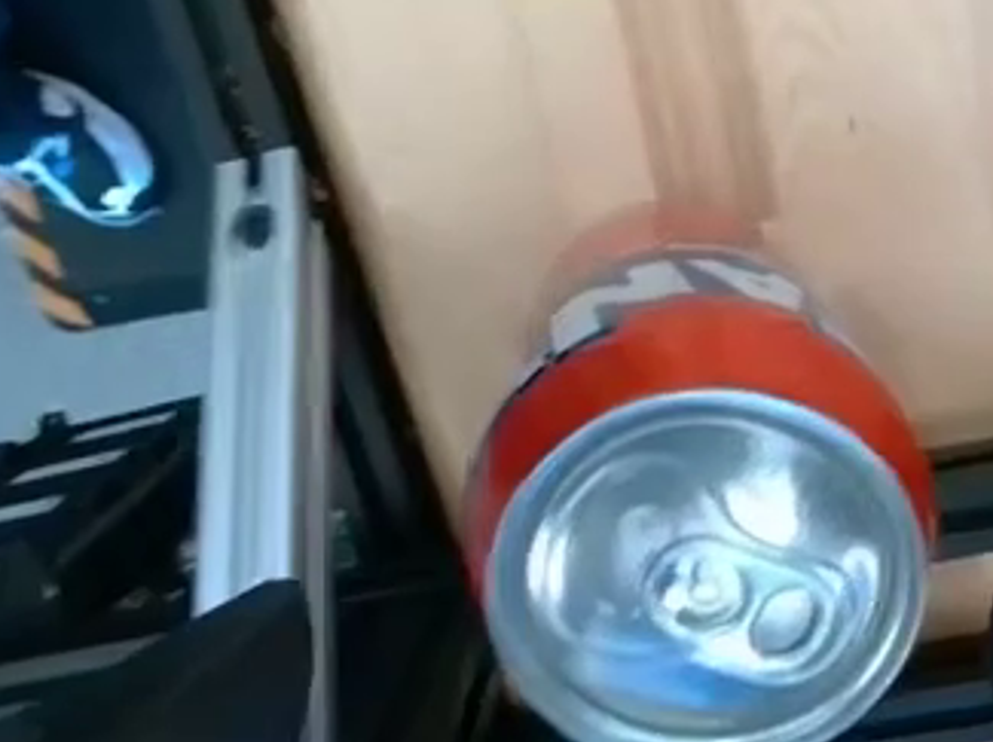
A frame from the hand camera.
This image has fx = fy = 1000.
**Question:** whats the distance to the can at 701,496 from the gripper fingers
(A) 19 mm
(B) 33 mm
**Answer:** A

